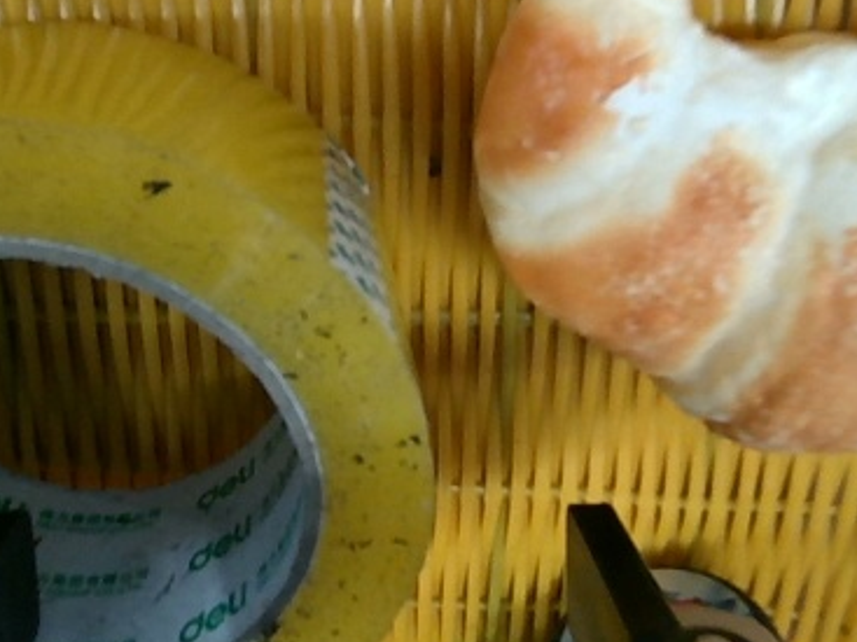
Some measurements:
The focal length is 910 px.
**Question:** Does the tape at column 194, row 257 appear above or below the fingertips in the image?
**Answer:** Above

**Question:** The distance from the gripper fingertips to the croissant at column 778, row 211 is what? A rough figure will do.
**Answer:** 10 cm

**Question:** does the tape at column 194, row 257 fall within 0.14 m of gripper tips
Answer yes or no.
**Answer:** Yes

